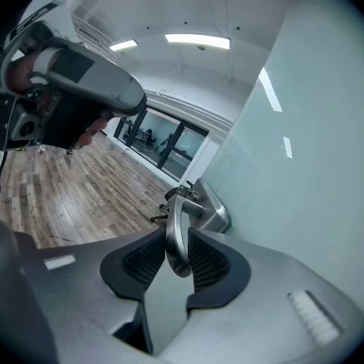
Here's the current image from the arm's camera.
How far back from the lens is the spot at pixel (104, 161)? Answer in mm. Maybe 1953 mm.
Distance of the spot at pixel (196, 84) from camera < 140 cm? no
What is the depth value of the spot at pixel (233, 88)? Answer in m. That's 1.917 m.
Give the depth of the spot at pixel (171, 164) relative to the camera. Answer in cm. The camera is 312.0 cm from the spot at pixel (171, 164).
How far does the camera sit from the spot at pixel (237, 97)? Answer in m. 1.954 m from the camera.
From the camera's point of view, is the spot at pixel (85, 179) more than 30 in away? yes
